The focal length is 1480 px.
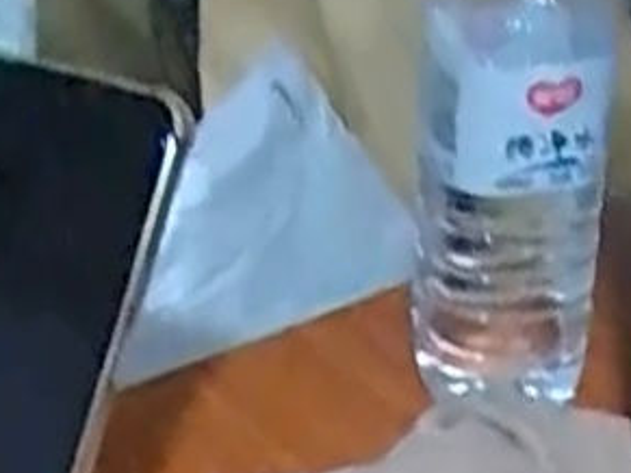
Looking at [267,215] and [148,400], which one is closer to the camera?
[148,400]

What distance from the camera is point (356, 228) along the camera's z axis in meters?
0.99

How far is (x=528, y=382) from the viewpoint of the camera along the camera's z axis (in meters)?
0.58

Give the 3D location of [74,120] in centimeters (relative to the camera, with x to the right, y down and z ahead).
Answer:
(-6.6, -3.2, 41.4)

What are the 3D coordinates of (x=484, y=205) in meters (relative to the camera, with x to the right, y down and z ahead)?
(0.060, -0.011, 0.522)

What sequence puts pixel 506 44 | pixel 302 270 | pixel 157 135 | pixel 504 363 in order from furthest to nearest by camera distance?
pixel 302 270, pixel 504 363, pixel 506 44, pixel 157 135

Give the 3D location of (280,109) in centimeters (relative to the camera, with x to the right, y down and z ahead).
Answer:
(-2.0, -7.6, 88.5)

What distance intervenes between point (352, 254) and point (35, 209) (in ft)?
1.87

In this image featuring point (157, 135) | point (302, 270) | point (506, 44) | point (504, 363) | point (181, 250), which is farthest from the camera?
point (302, 270)

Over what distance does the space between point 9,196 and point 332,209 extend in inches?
21.62

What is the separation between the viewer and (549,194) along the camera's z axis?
0.53 m

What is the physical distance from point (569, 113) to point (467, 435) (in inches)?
4.69

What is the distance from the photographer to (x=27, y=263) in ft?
1.42

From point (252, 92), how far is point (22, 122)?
0.48 metres

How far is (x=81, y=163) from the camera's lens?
0.42 metres

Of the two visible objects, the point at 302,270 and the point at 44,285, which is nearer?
the point at 44,285

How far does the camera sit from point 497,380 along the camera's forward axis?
1.898 feet

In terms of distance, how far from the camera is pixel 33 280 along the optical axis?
0.43 m

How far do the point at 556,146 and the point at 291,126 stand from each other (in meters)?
0.39

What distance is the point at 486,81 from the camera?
50.6 centimetres

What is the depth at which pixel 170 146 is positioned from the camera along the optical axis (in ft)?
1.43

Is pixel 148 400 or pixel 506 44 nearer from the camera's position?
pixel 506 44

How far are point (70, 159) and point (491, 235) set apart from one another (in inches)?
7.06
